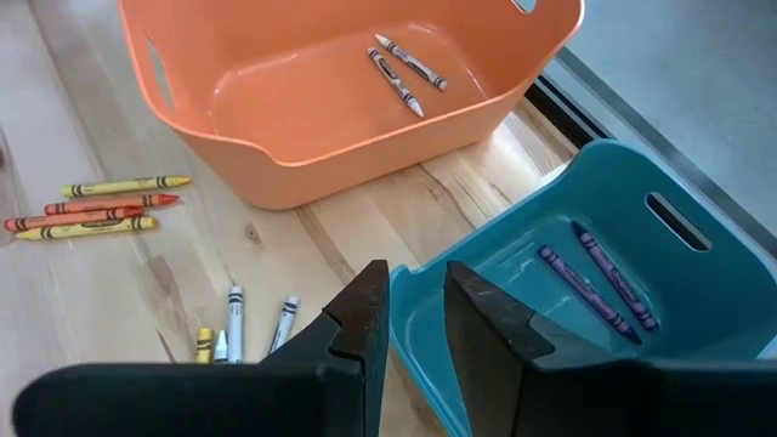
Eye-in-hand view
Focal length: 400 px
1. In the camera image, is it false that the yellow crayon at (79,189) isn't on the yellow-brown crayon at (206,333)'s right?
No
2. Cropping in from just one edge, from which edge, top or bottom, would the yellow crayon at (79,189) survive longer than the yellow-brown crayon at (206,333)?
Bottom
3. A curtain is raised over the photo from its bottom edge. Which of the yellow crayon at (79,189) or the yellow-brown crayon at (206,333) gets covered first?
The yellow-brown crayon
4. A person facing the same way as the camera: which side of the white crayon at (381,64) is the yellow crayon at (79,189) on for them, left or right?
Left
5. If the white crayon at (381,64) is struck on the side facing toward the yellow-brown crayon at (206,333), which way does it get knocked from the camera's view, left or right?
Right
